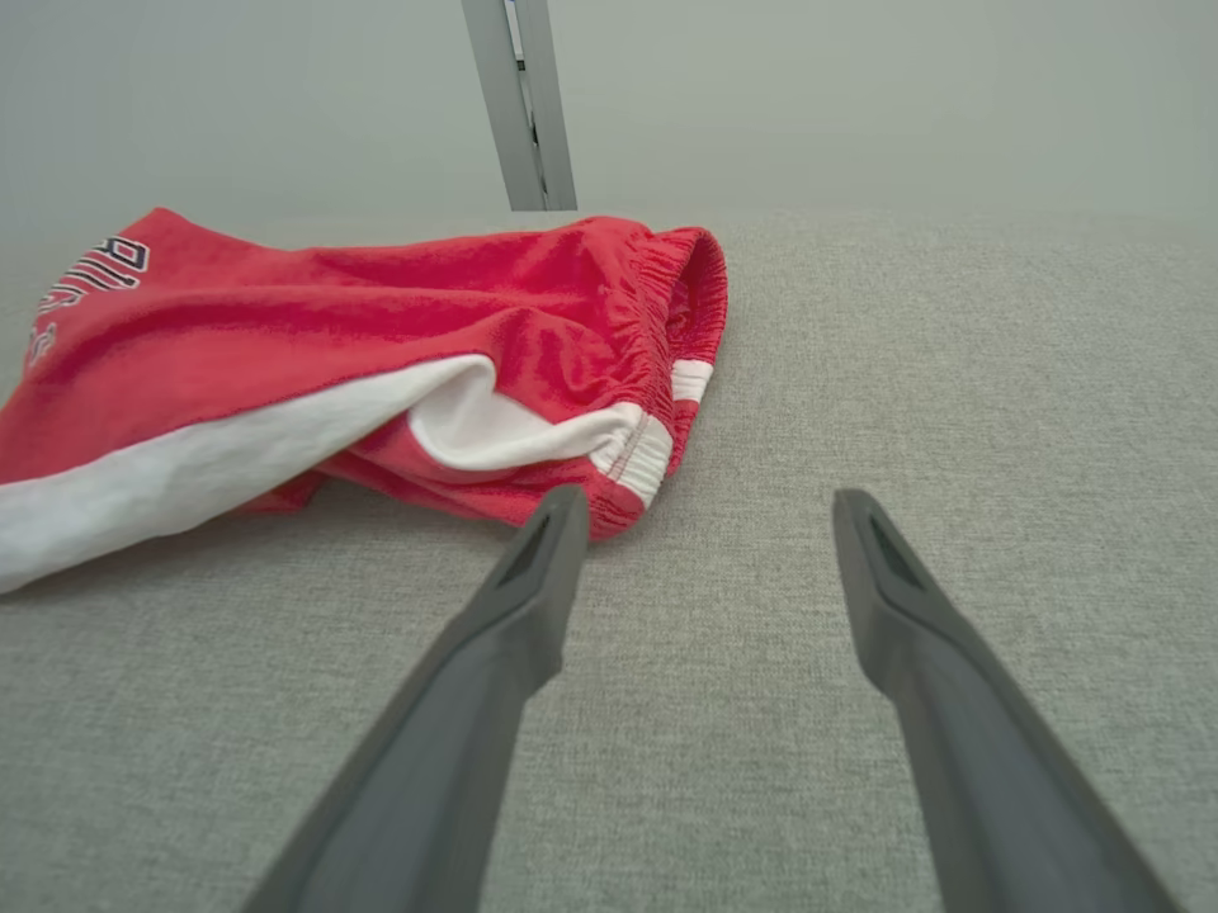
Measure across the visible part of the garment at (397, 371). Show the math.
Actual size ≈ 21.4 cm
Edge pixels: (4, 407), (718, 342)
Size in pixels = √((718 − 4)² + (407 − 342)²) = 717 px
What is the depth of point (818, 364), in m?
0.245
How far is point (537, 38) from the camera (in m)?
0.578
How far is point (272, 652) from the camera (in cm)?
16.3
